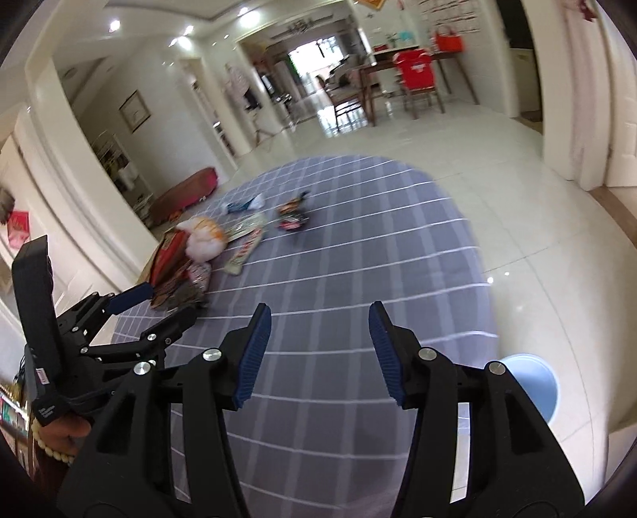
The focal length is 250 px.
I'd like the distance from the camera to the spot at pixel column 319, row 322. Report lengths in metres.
0.187 m.

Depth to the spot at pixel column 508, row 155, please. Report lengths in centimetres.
132.4 cm.

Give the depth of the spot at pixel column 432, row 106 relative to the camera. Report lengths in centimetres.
253.5 cm.

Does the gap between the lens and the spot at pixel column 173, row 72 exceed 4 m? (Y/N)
N.

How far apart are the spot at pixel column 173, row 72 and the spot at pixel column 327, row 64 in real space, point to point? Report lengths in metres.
3.234 m.

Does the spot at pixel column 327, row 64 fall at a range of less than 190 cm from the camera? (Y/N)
N.

